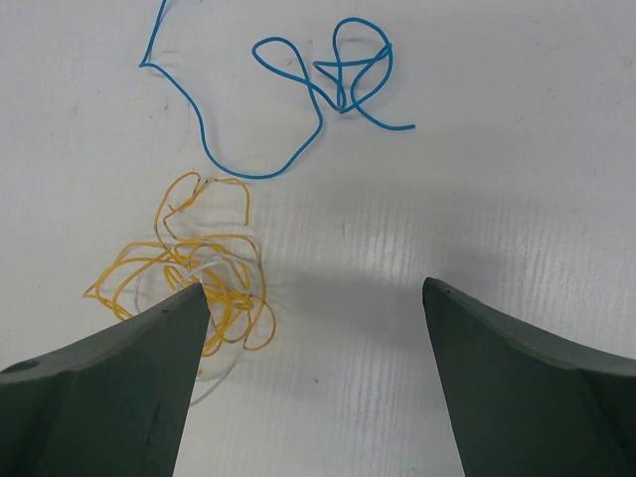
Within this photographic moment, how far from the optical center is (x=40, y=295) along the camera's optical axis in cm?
27.3

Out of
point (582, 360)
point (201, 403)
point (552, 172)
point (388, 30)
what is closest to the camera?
point (582, 360)

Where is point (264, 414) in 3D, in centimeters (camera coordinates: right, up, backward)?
(-3.1, -9.6, -21.8)

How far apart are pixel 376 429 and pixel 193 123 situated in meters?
0.205

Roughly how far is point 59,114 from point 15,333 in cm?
16.1

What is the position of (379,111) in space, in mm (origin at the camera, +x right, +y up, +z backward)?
(32, 70, -205)

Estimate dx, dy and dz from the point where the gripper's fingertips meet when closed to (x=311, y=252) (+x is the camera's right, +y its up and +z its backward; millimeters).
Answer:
(-3, 13, -64)

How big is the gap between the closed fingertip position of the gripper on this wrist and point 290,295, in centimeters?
6.9

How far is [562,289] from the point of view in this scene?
0.175 metres

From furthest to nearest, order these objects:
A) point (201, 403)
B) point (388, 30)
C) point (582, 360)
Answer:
point (201, 403) > point (388, 30) > point (582, 360)

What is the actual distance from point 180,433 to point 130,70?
23.7 centimetres

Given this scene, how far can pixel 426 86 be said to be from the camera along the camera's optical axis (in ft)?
0.648

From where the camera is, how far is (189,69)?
24.2 cm

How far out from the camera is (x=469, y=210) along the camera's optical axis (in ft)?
0.620

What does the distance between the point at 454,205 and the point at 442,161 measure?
23mm

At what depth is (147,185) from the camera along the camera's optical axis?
0.814 feet

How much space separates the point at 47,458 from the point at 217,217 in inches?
6.95

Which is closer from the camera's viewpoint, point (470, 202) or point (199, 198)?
point (470, 202)

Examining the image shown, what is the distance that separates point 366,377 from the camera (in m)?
0.201

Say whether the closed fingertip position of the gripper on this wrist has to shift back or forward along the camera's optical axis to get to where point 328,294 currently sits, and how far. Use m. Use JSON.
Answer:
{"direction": "forward", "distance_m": 0.060}

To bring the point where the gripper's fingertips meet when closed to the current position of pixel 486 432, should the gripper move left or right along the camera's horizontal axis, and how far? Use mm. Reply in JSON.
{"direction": "right", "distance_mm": 43}

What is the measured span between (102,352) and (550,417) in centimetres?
9.0

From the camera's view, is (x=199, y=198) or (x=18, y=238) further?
(x=18, y=238)

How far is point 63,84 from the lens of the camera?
0.274 m

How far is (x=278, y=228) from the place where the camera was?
22.0cm

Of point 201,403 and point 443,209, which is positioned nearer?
point 443,209

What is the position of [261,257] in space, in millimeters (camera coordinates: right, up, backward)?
(-33, -8, -222)
